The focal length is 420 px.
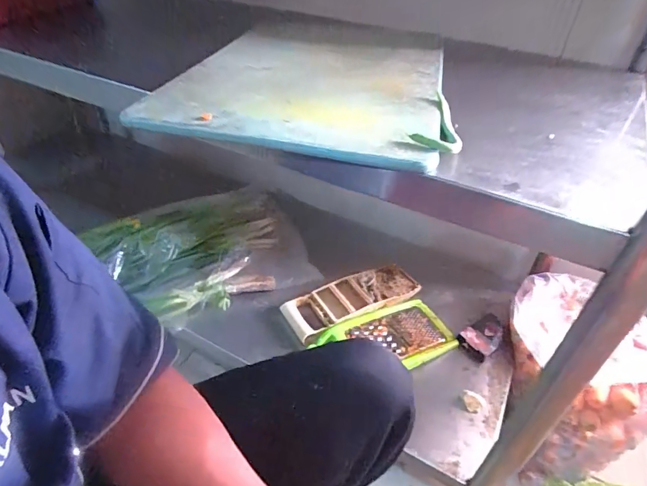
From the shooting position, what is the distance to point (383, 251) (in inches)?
43.88

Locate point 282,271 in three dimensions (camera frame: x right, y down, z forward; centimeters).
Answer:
(-8.7, 6.1, 89.2)

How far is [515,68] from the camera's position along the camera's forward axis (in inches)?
24.18

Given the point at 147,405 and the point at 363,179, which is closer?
the point at 147,405

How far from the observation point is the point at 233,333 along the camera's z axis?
2.580 ft

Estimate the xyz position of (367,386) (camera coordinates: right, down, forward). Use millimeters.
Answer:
(41, 133, 389)

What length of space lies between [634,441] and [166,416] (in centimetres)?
70.8

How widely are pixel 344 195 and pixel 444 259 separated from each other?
29.0 cm

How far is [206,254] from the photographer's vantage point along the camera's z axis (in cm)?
87.9

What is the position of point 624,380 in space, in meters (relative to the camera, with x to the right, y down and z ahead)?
(0.450, 0.205, 0.624)

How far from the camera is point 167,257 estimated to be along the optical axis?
2.825ft

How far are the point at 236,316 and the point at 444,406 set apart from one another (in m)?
0.411

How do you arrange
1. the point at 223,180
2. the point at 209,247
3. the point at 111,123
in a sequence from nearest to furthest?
the point at 209,247, the point at 223,180, the point at 111,123

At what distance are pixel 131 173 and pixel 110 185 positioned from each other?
0.288 ft

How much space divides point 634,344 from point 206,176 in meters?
1.089

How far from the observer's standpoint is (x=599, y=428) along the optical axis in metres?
0.652

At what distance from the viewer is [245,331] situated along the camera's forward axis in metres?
0.785

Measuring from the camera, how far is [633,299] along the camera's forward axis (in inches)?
12.70

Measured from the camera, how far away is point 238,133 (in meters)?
0.378

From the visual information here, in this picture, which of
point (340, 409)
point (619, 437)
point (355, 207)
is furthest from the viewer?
point (355, 207)

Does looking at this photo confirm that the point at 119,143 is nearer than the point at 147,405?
No

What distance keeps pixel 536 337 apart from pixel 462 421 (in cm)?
19.5

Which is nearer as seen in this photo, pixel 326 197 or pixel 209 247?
pixel 209 247
